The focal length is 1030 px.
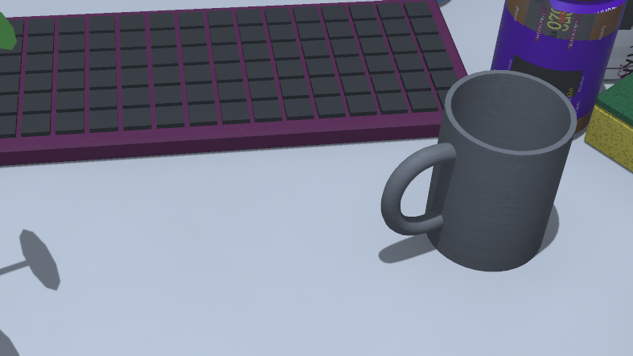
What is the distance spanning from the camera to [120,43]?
64.9 centimetres

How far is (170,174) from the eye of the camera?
590 mm

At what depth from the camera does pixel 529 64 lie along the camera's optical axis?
1.938 ft

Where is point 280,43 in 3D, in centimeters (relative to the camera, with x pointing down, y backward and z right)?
(-8.5, -65.8, -2.3)

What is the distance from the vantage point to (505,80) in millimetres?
540

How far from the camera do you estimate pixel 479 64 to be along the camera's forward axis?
0.681 metres

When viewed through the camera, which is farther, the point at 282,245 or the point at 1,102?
the point at 1,102

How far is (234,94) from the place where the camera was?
61.9 centimetres

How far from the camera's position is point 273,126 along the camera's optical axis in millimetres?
604

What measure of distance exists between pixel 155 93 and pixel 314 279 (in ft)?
0.526

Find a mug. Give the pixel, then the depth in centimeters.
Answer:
(484, 181), 50.7 centimeters

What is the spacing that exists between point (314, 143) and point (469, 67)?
133 millimetres

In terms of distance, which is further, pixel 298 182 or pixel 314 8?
pixel 314 8

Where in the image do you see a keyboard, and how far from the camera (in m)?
[207, 80], 0.627 m

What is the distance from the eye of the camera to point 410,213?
1.897ft

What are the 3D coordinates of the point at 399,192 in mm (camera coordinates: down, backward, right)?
(7, -508, 41)

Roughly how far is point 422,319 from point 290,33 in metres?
0.229

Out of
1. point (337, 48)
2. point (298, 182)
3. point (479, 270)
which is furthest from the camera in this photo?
point (337, 48)

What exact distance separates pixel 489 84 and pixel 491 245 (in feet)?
0.275
